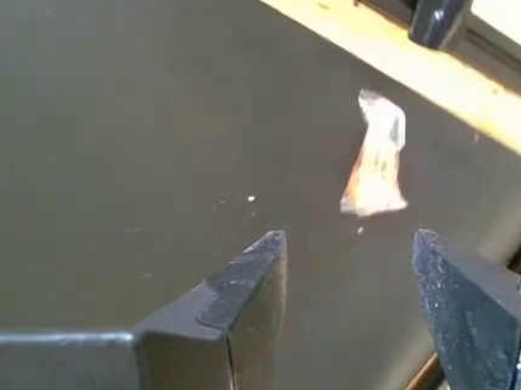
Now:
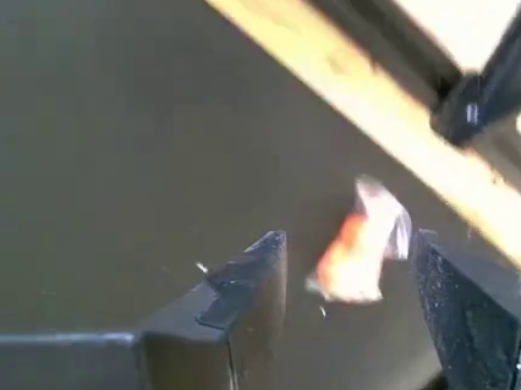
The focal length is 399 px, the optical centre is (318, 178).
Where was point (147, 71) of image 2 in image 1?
[187, 38]
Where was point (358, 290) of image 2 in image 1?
[385, 203]
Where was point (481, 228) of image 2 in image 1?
[490, 132]
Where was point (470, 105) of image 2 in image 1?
[436, 11]
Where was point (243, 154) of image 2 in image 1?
[268, 93]
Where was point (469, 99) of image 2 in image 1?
[431, 4]
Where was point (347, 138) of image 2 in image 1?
[348, 67]
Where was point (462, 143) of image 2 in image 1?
[438, 45]
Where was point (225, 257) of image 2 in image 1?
[270, 186]
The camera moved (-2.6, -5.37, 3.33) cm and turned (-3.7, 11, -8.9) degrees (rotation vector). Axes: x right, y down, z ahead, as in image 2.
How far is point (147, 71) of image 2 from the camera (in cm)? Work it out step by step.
Same point in image 1: (187, 38)
Lens distortion: small
Corrected for the turn = (187, 38) rotated by (3.7, -11, 8.9) degrees = (119, -32)
Shift in y = -32 - 71 = -103 px
Pixels from centre = -32 - 178 = -210 px
Depth = (focal length * move down - pixels from centre * move ahead) / shift = (399 * (-5.37) - (-210) * 3.33) / (-103) = (-2142.63 - (-699.3)) / (-103) = -1443.33 / (-103) = 14.0 cm
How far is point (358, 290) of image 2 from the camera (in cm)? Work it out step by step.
Same point in image 1: (385, 203)
Lens distortion: small
Corrected for the turn = (385, 203) rotated by (3.7, -11, 8.9) degrees = (305, 181)
Shift in y = 181 - 290 = -109 px
Pixels from centre = 181 - 178 = 3 px
Depth = (focal length * move down - pixels from centre * move ahead) / shift = (399 * (-5.37) - 3 * 3.33) / (-109) = (-2142.63 - 9.99) / (-109) = -2152.62 / (-109) = 19.7 cm
